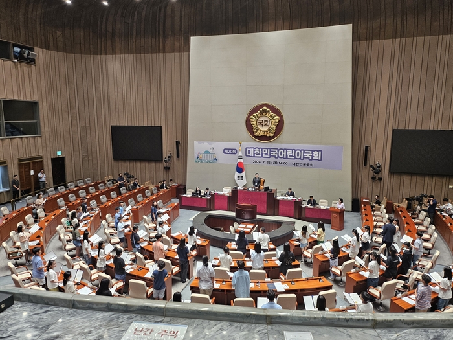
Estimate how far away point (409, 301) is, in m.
6.188
